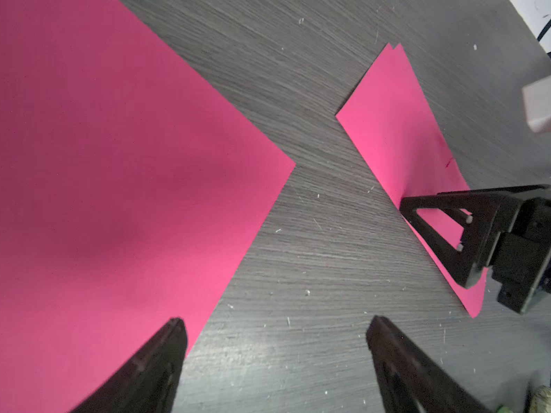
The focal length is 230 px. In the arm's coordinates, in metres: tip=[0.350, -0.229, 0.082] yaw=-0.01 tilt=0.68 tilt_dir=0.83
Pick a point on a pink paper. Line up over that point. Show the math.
Pink paper: at (386, 117)
Going straight down, the gripper lands at: (227, 285)
Gap right in the picture ≈ 0.151 m
Gap up in the picture ≈ 0.126 m
Picture right, in the arm's axes = (cos(yaw), sin(yaw)) = (cos(-0.01), sin(-0.01)) = (1.000, -0.010)
Picture up, in the arm's axes = (-sin(yaw), cos(yaw)) = (0.010, 1.000)
Move = gap right × picture right + gap up × picture up = 0.151 × (1.000, -0.010) + 0.126 × (0.010, 1.000) = (0.152, 0.124) m
New position = tip + move = (0.350, -0.229) + (0.152, 0.124) = (0.502, -0.105) m
Distance to move = √(0.152² + 0.124²) = 0.196 m
Lined up already (within 0.02 m)? 0.196 ≥ 0.02, so no
